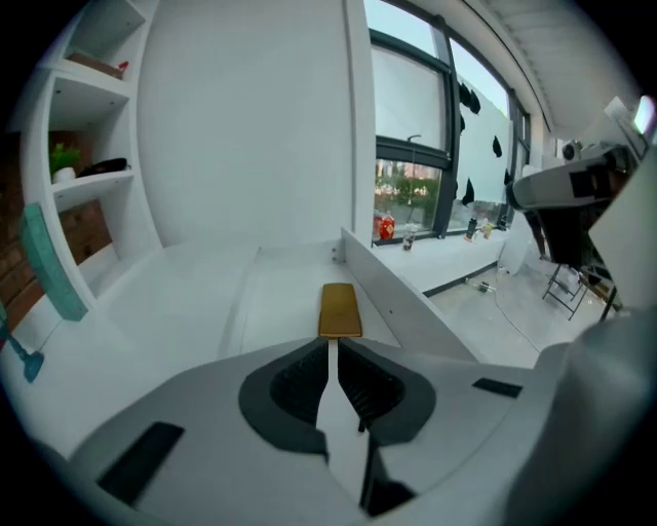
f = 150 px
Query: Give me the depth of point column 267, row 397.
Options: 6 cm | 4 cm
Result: 4 cm
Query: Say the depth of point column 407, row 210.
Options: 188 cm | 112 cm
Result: 112 cm
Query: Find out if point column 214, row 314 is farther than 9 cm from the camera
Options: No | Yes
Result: Yes
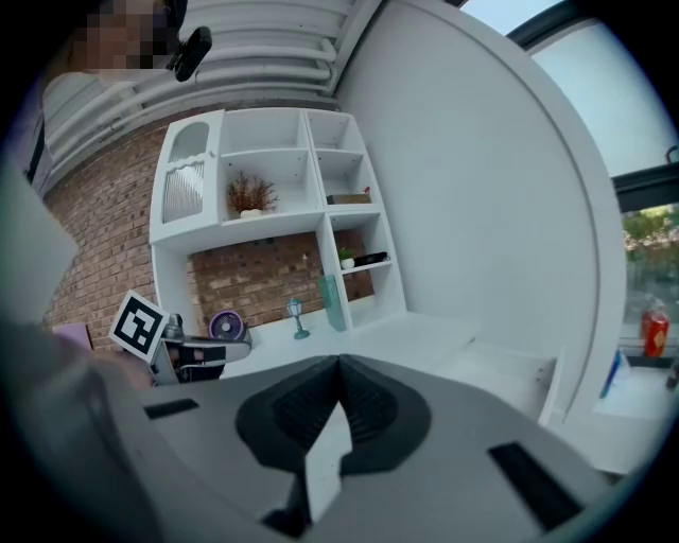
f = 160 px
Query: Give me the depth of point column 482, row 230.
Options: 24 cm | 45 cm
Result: 45 cm
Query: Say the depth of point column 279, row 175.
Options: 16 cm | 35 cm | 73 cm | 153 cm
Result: 73 cm
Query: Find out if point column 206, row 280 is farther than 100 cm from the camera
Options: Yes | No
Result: No
